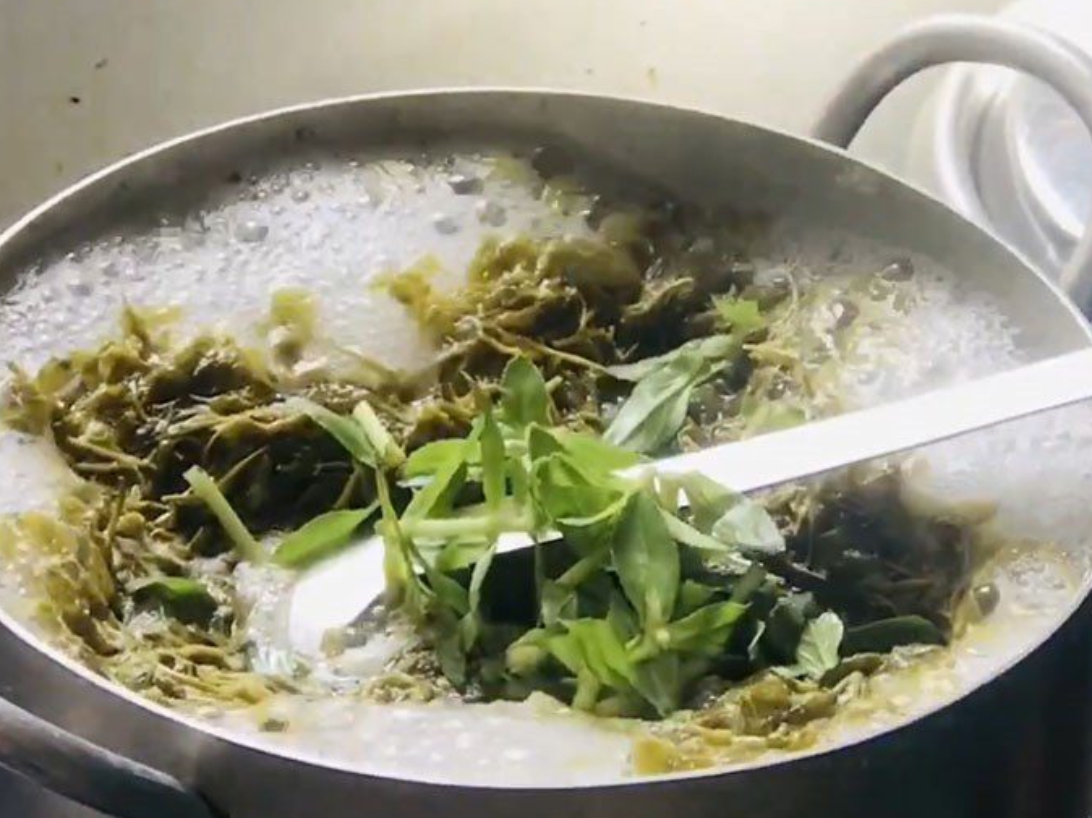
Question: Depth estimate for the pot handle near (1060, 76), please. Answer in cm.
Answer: Looks like 81.3 centimetres.

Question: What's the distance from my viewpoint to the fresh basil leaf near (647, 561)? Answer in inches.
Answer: Close to 27.9 inches.

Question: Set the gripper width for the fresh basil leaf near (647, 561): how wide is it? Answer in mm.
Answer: 16 millimetres wide.

